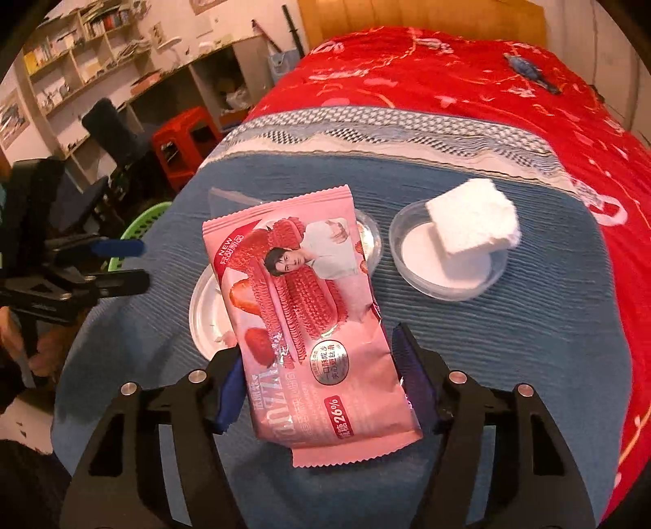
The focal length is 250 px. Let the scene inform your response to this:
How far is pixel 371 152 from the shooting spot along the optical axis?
0.294 m

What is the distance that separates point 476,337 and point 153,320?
0.883 feet

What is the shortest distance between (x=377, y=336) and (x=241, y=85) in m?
1.900

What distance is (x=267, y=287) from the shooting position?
0.101 m

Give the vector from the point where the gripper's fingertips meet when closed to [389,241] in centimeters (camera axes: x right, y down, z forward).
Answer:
(4.6, -5.2, 5.7)

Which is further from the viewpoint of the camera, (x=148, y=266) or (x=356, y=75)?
(x=356, y=75)

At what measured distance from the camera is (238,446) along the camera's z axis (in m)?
0.120

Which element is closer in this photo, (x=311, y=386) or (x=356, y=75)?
(x=311, y=386)

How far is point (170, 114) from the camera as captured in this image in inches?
62.87

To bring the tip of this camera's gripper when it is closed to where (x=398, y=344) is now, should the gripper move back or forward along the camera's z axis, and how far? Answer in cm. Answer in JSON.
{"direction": "back", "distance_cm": 2.5}

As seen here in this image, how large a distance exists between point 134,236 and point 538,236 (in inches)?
32.50

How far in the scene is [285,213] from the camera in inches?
4.49

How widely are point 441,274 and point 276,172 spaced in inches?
9.11

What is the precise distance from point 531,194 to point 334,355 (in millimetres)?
279

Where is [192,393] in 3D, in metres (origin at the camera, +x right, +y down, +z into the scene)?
(-0.044, 0.043, 0.065)

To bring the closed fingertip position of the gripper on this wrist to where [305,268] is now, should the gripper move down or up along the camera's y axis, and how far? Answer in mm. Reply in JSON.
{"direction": "up", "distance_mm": 34}

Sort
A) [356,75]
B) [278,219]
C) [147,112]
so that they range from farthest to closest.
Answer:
1. [147,112]
2. [356,75]
3. [278,219]

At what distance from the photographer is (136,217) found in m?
1.385

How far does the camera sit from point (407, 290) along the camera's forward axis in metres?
0.172

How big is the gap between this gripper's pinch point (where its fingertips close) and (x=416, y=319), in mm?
63

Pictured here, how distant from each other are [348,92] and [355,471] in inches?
24.18

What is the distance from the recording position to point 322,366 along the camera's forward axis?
94 millimetres

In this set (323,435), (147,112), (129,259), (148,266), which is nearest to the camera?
(323,435)

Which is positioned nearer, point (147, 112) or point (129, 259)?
point (129, 259)

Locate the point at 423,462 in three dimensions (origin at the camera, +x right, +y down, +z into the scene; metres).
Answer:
(0.051, 0.106, 0.094)

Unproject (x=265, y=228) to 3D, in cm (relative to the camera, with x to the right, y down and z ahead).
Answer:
(-2.8, -1.5, 11.0)

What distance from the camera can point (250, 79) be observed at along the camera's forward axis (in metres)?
1.206
